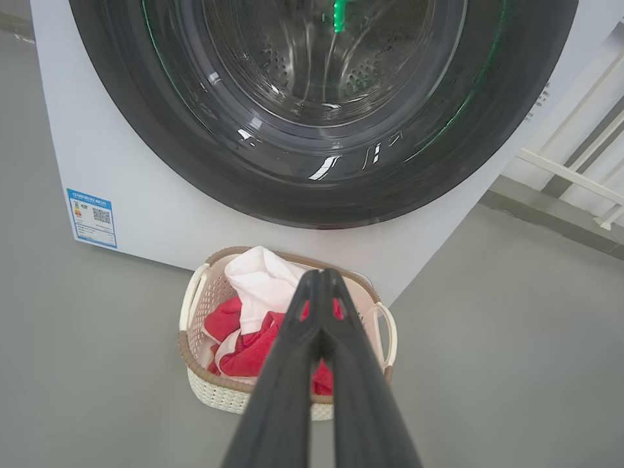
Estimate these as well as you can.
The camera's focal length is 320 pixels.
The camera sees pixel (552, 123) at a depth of 123.9 centimetres.
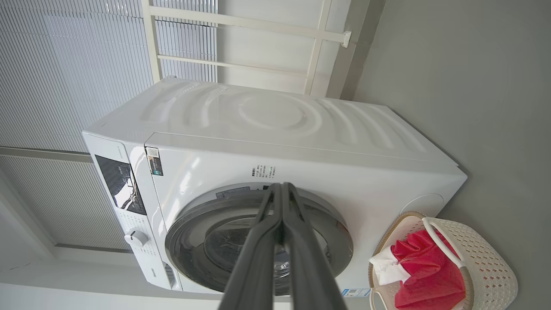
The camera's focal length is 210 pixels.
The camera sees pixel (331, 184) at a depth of 45.1 centimetres.
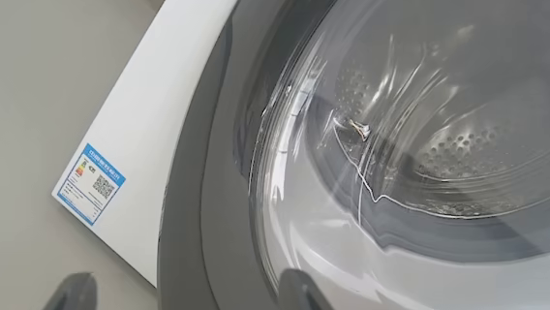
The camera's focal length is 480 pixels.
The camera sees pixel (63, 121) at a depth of 77.1 centimetres.
